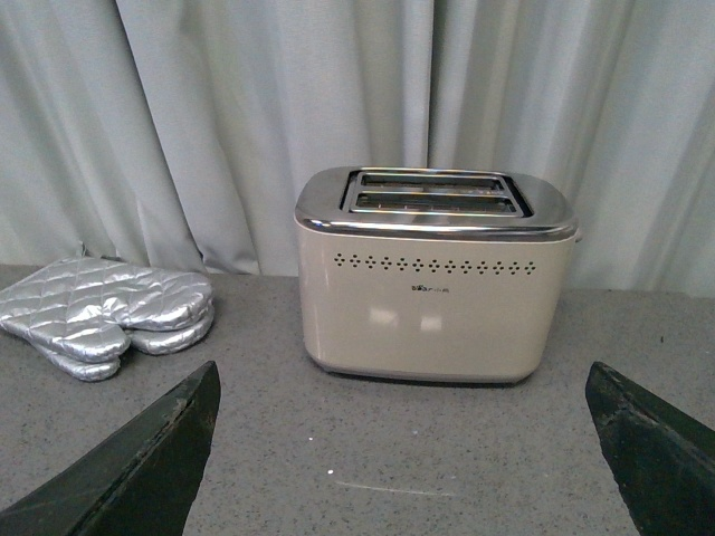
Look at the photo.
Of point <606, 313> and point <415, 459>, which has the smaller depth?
Point <415, 459>.
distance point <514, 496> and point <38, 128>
Approx. 0.686 m.
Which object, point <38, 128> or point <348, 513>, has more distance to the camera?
Point <38, 128>.
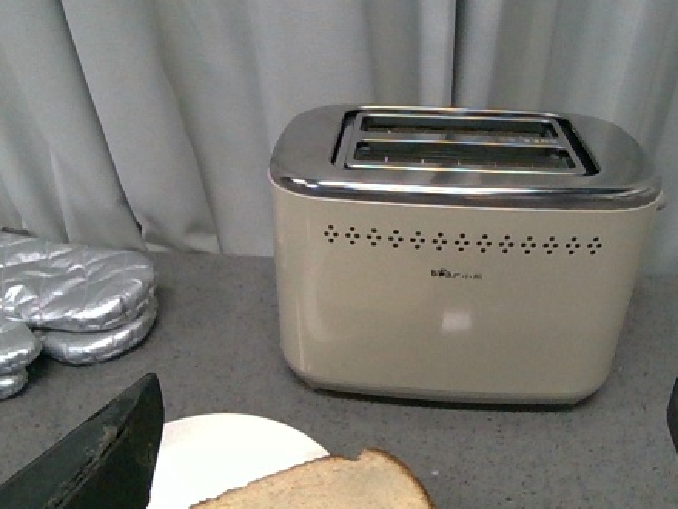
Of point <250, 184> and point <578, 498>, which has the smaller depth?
Point <578, 498>.
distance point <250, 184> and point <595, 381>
Approx. 0.381 m.
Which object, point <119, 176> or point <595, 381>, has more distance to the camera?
Point <119, 176>.
